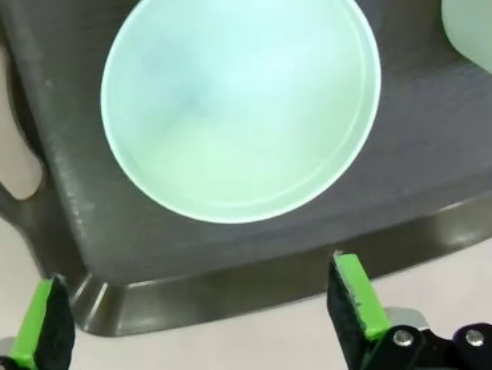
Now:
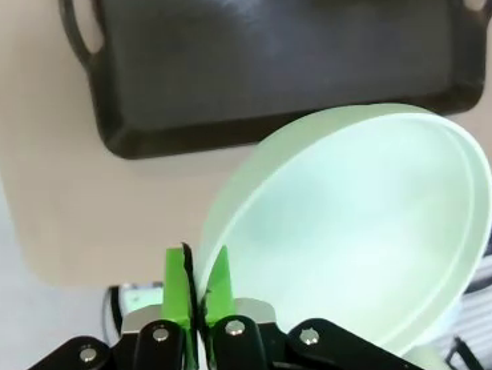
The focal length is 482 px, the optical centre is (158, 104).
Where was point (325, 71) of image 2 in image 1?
[422, 166]
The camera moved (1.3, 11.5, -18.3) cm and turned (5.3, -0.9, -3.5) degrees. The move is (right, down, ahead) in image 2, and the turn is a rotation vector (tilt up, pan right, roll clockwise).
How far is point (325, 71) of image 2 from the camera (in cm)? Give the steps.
Match in image 1: (422, 166)
Lens distortion: too large to triangulate
Depth ≈ 47.2 cm
